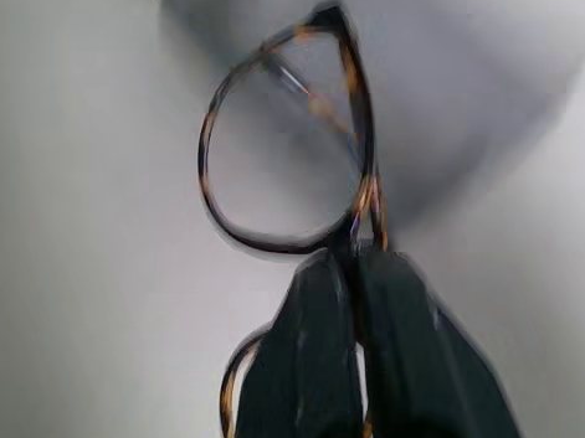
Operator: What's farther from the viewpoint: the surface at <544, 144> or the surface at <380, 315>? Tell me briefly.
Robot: The surface at <544, 144>.
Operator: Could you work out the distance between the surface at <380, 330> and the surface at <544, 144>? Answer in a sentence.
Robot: It comes to 182 mm.
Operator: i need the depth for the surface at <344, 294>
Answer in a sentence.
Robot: I'd estimate 77 mm.
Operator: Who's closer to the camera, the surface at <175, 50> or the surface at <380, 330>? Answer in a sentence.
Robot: That would be the surface at <380, 330>.
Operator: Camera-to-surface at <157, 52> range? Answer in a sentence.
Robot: It's roughly 235 mm from the lens.
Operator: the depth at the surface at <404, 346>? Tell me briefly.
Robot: Somewhere near 64 mm.
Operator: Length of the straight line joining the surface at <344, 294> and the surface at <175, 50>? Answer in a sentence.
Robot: It's about 193 mm.
